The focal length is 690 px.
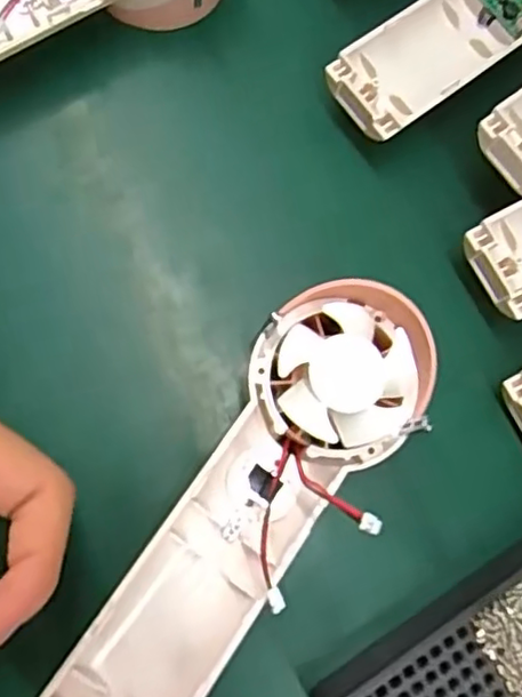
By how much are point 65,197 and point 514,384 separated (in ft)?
0.649

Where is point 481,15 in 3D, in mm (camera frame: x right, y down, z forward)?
(101, -152, 299)

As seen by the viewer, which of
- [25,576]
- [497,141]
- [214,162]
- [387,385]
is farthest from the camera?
[214,162]

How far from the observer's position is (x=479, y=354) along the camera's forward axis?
0.293m

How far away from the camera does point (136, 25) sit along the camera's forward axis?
298 millimetres

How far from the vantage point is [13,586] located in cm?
19.8

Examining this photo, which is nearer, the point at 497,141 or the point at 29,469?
the point at 29,469

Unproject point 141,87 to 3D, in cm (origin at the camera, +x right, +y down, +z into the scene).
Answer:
(-5.4, -11.8, 30.5)

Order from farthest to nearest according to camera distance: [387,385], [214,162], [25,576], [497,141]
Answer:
[214,162] → [497,141] → [387,385] → [25,576]

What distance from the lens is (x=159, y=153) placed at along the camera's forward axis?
296 millimetres

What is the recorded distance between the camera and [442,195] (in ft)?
0.993

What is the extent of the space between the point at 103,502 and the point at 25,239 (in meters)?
0.108

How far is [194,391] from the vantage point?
0.276m

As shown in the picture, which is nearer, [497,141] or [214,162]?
[497,141]

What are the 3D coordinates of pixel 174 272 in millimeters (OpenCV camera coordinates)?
(-36, -32, 286)

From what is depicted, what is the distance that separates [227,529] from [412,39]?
219 millimetres

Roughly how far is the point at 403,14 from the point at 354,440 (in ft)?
0.612

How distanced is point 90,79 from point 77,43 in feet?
0.054

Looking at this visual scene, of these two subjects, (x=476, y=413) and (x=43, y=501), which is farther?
(x=476, y=413)

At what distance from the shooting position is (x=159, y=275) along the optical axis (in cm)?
28.4

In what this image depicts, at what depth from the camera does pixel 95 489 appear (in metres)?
0.264

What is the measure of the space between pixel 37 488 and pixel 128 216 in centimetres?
12.4

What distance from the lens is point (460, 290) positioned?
29.8 cm
